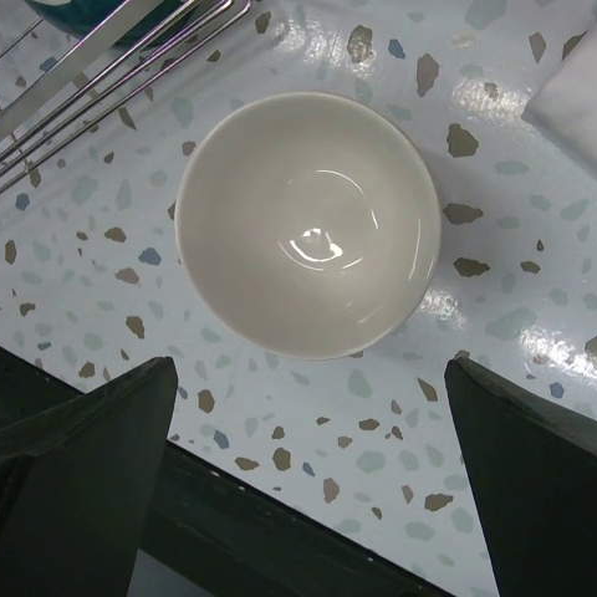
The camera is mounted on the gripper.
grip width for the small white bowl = 11.4 centimetres
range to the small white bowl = 27.0 centimetres
